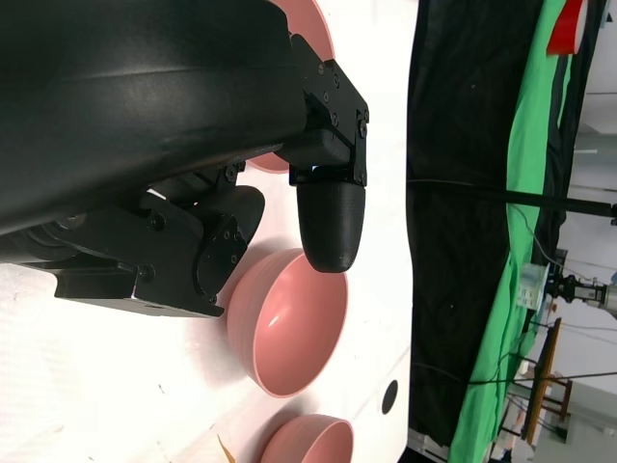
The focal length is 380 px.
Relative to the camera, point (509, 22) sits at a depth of 67 cm.
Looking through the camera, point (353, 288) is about 48 cm away.
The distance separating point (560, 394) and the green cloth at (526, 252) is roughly 60 cm.
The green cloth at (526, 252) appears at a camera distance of 92 cm.
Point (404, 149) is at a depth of 55 cm.
